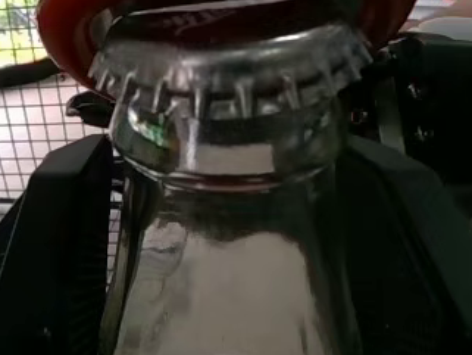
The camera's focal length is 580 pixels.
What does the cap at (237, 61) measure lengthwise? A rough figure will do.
4cm.

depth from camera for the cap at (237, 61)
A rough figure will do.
7cm.

